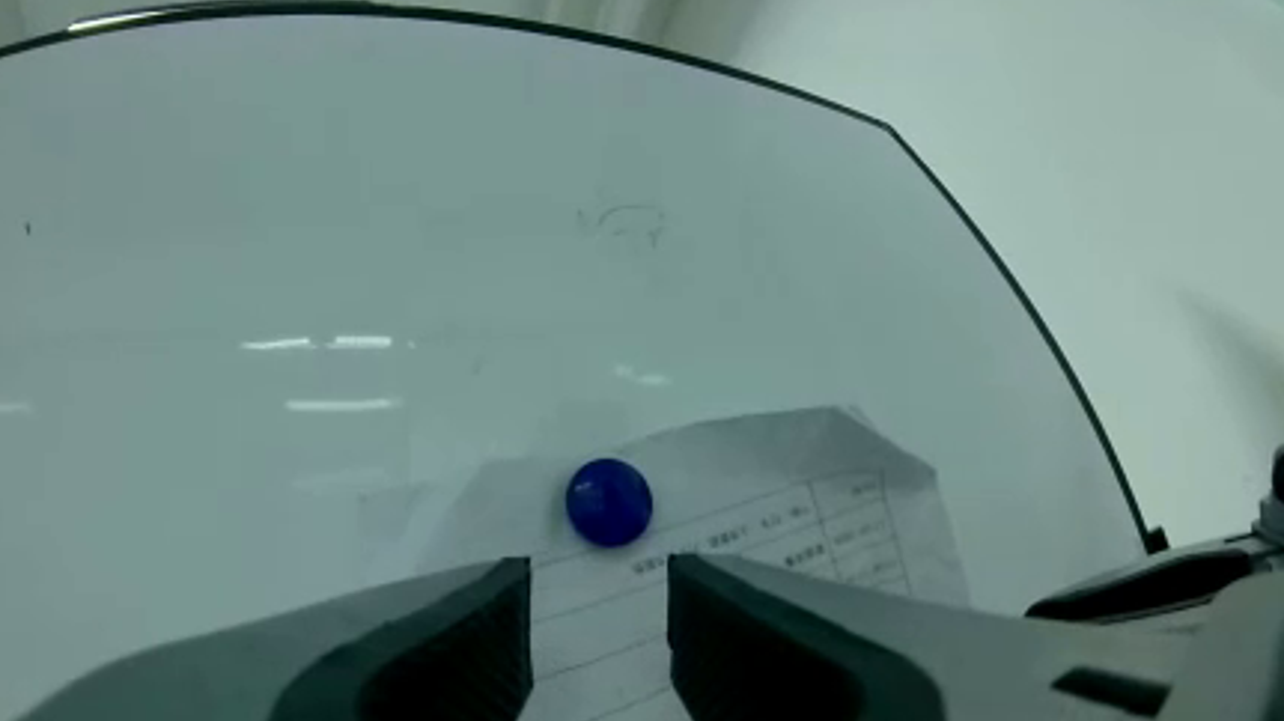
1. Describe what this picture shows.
A gripper's two dark fingers point toward a glossy whiteboard-like surface, where a round blue magnet sits on a printed sheet of paper.
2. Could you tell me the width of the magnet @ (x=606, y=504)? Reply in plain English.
That'd be about 2.8 centimetres.
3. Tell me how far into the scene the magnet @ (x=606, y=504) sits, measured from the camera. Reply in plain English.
It's 13.9 centimetres away.
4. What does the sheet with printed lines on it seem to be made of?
Paper
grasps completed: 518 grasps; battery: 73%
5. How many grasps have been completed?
518 grasps
